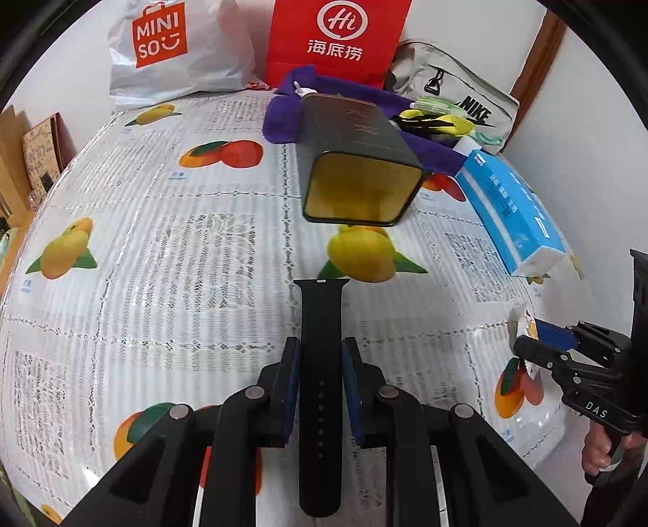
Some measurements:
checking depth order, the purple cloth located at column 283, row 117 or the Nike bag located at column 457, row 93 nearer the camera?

The purple cloth

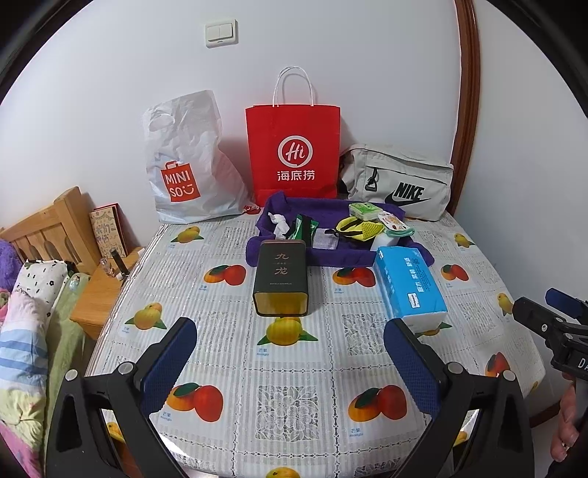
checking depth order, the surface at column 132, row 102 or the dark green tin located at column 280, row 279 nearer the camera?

The dark green tin located at column 280, row 279

